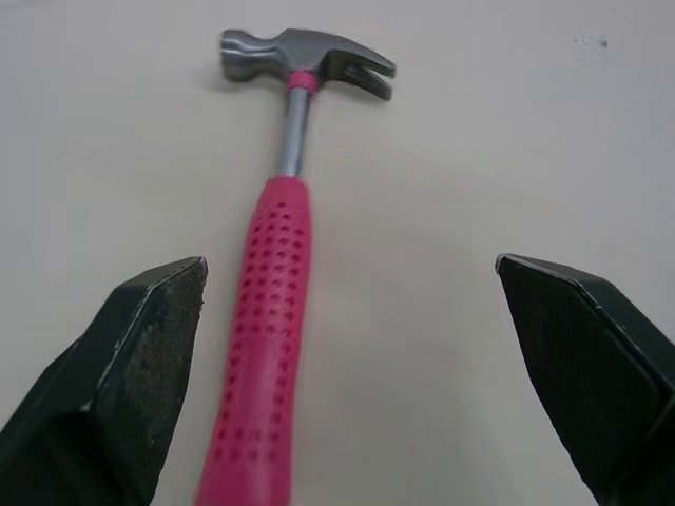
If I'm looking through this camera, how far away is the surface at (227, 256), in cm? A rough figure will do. 15 cm
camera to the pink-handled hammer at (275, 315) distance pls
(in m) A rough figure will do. 0.12 m
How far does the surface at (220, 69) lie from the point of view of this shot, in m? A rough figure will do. 0.19 m
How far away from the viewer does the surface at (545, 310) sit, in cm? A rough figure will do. 8 cm
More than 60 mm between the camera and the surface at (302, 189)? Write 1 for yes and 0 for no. 1
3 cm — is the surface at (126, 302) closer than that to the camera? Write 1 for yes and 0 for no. 0
